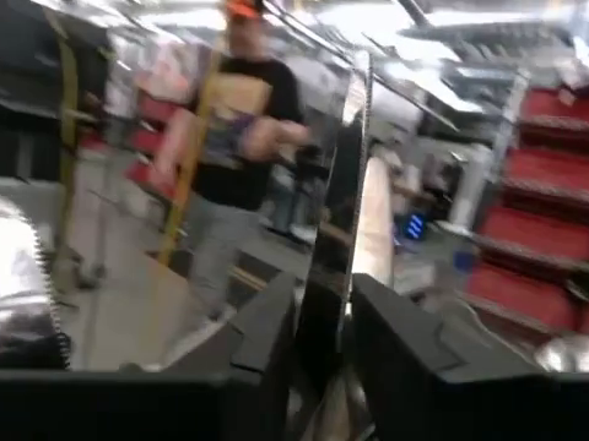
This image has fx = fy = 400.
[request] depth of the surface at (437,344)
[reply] 6.6 cm.
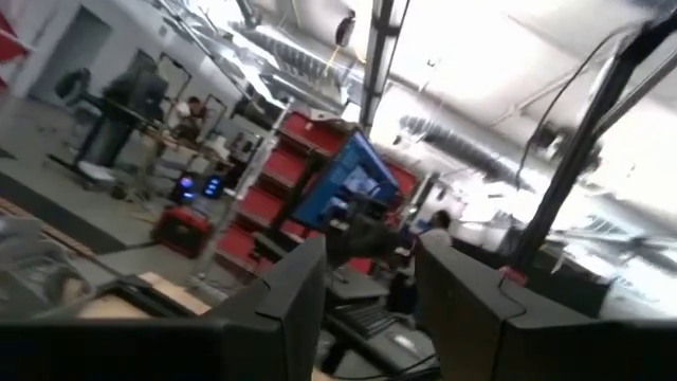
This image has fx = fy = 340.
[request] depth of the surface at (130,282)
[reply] 75.4 cm.
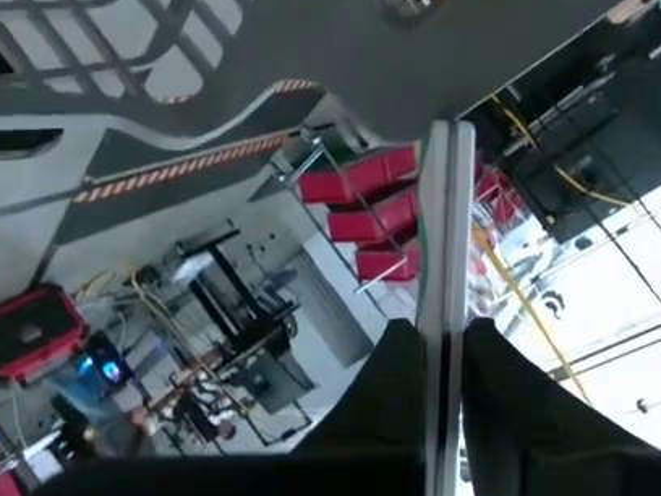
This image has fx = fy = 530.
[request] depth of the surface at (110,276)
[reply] 343.7 cm.
